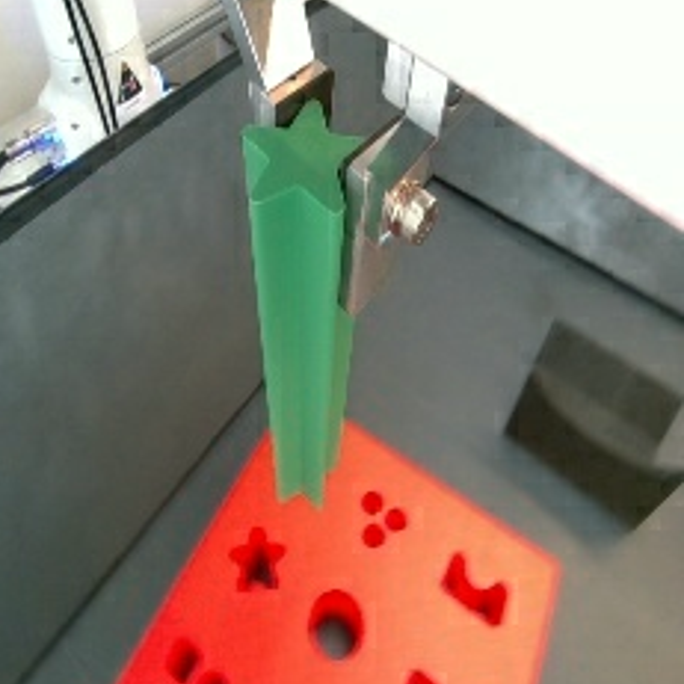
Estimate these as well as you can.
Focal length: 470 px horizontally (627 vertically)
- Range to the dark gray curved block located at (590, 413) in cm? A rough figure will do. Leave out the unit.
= 45
